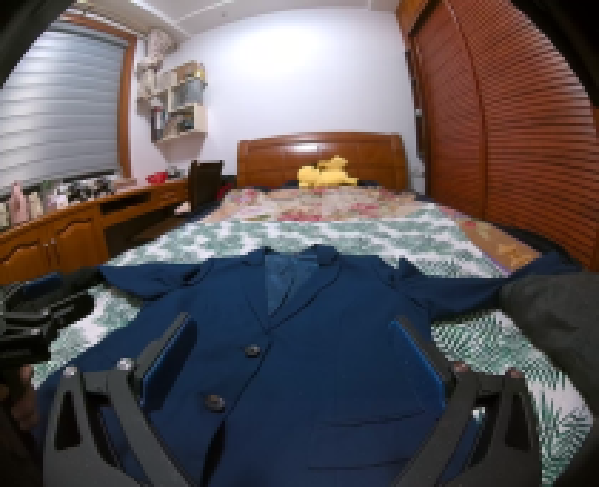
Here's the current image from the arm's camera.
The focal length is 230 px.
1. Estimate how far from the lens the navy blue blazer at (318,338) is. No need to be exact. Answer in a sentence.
Looking through the camera, the navy blue blazer at (318,338) is about 0.3 m away.
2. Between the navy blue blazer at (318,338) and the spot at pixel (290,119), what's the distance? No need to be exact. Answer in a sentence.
The actual distance between the navy blue blazer at (318,338) and the spot at pixel (290,119) is close to 2.0 m.
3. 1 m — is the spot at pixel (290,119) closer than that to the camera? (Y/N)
N.
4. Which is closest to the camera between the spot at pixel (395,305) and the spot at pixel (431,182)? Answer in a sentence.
Of the two, the spot at pixel (395,305) and the spot at pixel (431,182), the one nearest the camera is the spot at pixel (395,305).
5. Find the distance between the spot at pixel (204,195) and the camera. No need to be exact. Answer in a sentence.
The spot at pixel (204,195) has a depth from the camera of 1.5 m.
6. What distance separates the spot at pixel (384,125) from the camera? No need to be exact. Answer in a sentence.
The spot at pixel (384,125) is at a depth of 1.7 m.
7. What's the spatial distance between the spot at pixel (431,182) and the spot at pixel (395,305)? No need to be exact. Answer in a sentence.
A straight line from the spot at pixel (431,182) to the spot at pixel (395,305) would be 1.5 m long.
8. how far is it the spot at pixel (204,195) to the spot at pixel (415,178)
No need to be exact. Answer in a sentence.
The spot at pixel (415,178) lies at a distance from the spot at pixel (204,195) of about 1.8 m.
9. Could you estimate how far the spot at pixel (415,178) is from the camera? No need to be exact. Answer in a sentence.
The spot at pixel (415,178) sits 1.8 m from the camera.
